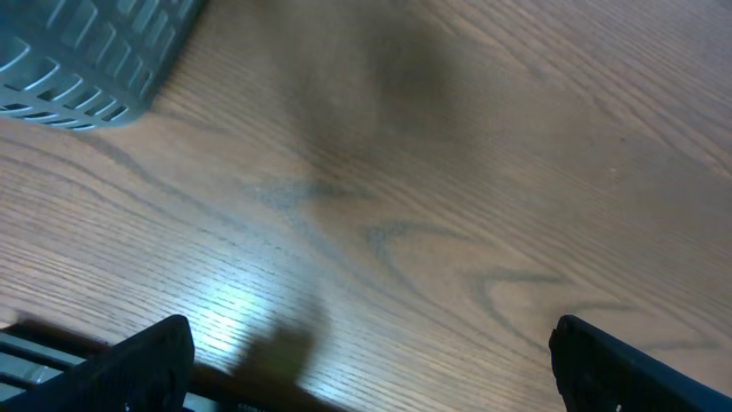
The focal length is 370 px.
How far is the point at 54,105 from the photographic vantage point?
206 mm

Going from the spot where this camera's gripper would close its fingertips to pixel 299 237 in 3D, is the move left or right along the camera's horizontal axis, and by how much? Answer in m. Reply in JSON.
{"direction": "left", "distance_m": 0.061}

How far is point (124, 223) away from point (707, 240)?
23.09 inches

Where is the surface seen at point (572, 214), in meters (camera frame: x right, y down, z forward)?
(0.209, 0.008, 0.378)

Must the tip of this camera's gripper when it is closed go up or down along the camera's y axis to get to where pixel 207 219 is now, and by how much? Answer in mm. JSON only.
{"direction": "up", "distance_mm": 23}

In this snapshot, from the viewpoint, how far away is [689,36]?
41.3cm

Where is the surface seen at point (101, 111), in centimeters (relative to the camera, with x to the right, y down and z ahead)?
(-18.0, -6.4, 24.8)

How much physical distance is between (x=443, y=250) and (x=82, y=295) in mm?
311

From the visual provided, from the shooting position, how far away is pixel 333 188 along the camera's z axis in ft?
1.11

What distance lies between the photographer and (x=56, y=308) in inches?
11.69

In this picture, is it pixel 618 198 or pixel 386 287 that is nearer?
pixel 386 287

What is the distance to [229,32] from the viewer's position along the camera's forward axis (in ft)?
1.08

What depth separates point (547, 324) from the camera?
1.209ft

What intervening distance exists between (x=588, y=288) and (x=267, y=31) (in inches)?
15.83

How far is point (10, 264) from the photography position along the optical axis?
293mm

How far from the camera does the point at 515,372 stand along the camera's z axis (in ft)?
1.18

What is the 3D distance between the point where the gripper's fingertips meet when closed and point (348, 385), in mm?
270

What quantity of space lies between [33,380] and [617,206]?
0.54 metres

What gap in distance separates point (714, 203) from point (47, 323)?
0.66 meters

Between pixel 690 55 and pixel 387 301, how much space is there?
0.43m

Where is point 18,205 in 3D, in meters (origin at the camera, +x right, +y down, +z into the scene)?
(-0.281, -0.001, 0.296)

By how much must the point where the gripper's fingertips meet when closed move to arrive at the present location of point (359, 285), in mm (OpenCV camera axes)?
(-7, 38, 243)

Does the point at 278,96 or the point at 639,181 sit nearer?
the point at 278,96

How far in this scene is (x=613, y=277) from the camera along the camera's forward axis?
15.09 inches
